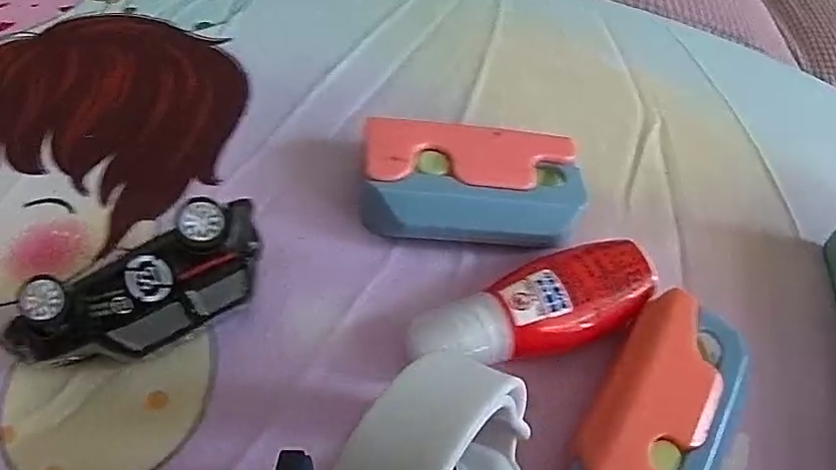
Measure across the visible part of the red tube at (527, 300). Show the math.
True size ~ 2.4 cm
Endpoints: (515, 271), (548, 353)
Size in pixels = sqrt((548 - 515)**2 + (353 - 271)**2) = 88 px
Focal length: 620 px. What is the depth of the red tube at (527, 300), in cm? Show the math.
Distance from the camera = focal length * true size / size in pixels = 620 * 2.4 / 88 = 16.9 cm
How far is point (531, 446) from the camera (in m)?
0.16
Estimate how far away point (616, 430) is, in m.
0.14
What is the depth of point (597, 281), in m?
0.16
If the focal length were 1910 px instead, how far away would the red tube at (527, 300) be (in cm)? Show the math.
Distance from the camera = focal length * true size / size in pixels = 1910 * 2.4 / 88 = 52.1 cm
